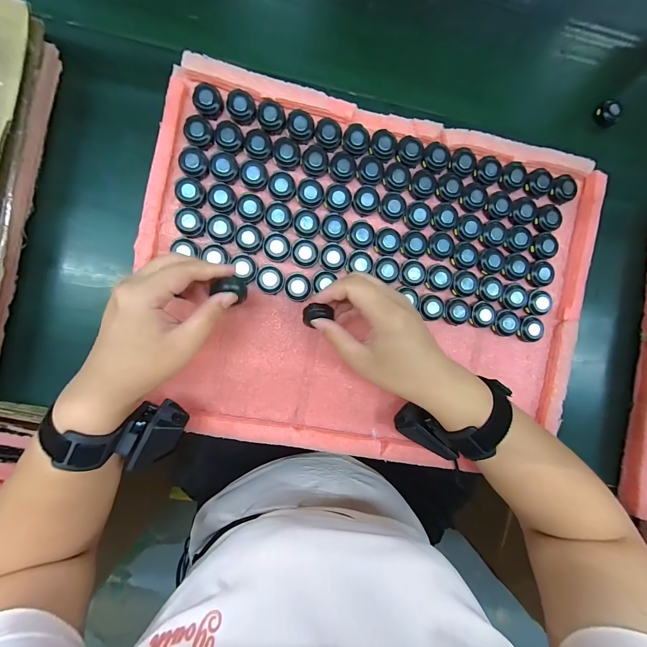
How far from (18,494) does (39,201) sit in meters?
0.283

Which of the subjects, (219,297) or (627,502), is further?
(627,502)

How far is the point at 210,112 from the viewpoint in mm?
300

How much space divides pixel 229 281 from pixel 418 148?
24.9cm

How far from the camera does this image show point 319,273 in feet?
1.024

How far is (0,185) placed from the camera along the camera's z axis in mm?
270

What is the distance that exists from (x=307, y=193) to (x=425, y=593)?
0.371 m

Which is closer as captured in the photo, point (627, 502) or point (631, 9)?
point (627, 502)

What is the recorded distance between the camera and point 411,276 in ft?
1.042

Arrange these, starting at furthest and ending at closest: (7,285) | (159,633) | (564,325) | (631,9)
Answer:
(631,9), (564,325), (7,285), (159,633)

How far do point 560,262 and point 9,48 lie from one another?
602mm

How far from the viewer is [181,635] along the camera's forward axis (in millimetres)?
185

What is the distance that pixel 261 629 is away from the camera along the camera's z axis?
0.623ft

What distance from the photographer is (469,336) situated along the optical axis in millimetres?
338

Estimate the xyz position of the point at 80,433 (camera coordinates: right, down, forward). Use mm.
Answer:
(-176, 80, 209)

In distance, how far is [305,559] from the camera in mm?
230

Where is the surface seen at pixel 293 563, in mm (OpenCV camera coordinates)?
(-24, 189, 226)

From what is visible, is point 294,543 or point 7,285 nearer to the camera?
point 294,543

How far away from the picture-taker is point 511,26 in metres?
0.757

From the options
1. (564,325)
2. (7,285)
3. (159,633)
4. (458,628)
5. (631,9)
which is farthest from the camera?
(631,9)

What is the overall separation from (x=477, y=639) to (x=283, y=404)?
232 mm

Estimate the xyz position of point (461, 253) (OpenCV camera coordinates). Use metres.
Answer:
(0.154, -0.078, 0.321)

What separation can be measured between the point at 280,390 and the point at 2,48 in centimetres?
40.4
